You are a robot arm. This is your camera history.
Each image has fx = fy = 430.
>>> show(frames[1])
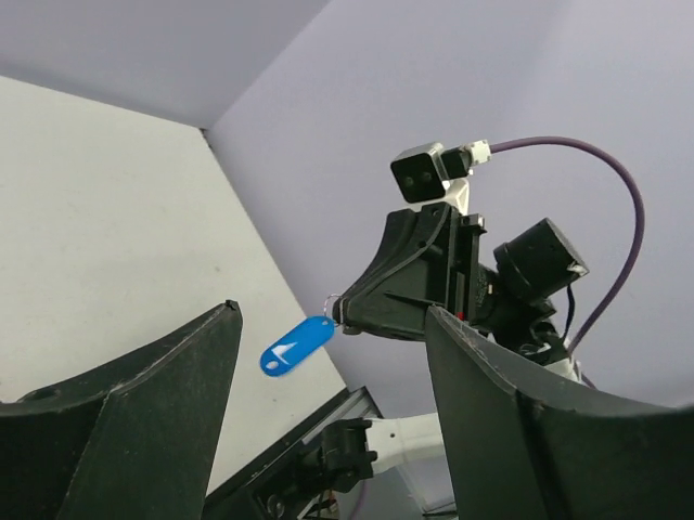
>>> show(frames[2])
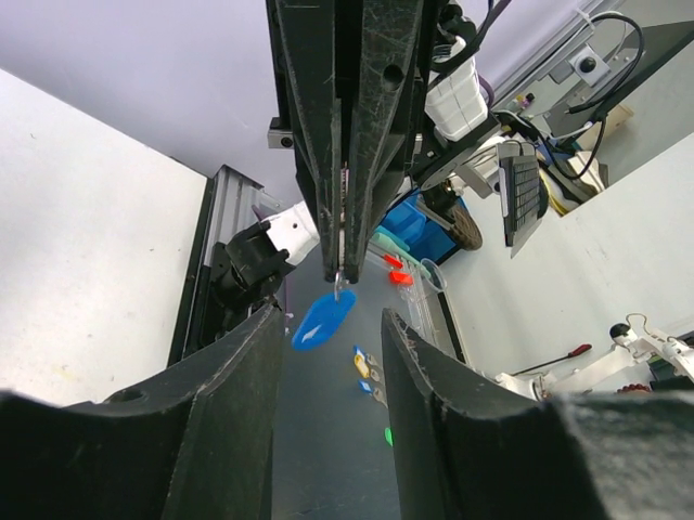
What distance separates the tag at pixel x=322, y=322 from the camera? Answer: 179 millimeters
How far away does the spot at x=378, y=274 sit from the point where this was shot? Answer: 1011 millimeters
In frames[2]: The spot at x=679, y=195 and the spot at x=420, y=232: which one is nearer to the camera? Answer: the spot at x=420, y=232
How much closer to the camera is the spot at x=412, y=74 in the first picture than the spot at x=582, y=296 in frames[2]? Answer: 1358 millimeters
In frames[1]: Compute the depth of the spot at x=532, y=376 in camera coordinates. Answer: 84 millimeters
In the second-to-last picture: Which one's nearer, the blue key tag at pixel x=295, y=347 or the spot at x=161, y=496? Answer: the spot at x=161, y=496
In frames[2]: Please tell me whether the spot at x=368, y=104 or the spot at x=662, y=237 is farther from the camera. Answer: the spot at x=662, y=237
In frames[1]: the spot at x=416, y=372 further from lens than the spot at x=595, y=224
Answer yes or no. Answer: yes
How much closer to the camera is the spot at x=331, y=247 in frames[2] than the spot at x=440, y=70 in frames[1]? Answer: 654 millimeters
